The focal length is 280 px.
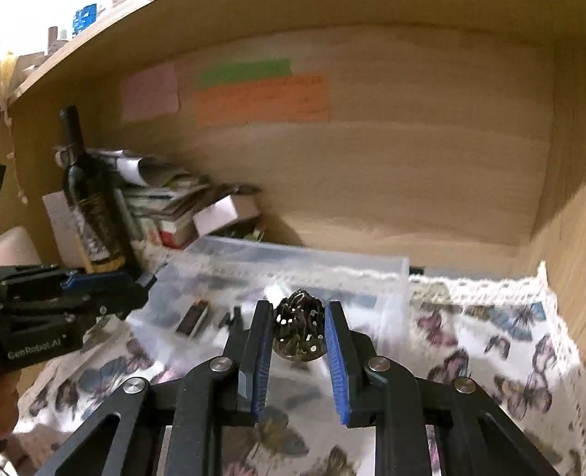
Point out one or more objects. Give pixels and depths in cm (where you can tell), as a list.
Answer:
- butterfly-print cloth [509, 373]: 20.1 cm
- dark openwork metal ornament [298, 326]

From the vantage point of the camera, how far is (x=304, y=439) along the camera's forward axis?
0.189 metres

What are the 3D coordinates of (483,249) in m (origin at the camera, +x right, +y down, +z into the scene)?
(0.285, 0.017, 0.355)

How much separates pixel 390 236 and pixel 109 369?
0.412 meters

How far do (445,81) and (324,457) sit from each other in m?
0.413

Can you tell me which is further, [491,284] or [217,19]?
[491,284]

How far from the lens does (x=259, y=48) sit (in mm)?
323

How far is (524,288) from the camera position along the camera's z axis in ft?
0.898

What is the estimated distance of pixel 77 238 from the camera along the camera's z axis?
1.245 ft

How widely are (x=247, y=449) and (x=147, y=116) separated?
1.662 ft

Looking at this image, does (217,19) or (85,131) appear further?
(85,131)

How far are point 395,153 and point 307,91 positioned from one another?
141mm

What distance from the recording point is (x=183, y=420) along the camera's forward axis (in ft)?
0.171

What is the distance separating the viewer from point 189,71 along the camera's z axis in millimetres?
363

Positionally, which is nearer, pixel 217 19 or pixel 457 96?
pixel 217 19

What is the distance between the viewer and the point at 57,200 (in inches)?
14.01

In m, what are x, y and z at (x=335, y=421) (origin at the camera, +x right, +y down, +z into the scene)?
(0.036, 0.155, 0.201)

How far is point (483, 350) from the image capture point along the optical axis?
0.236 m
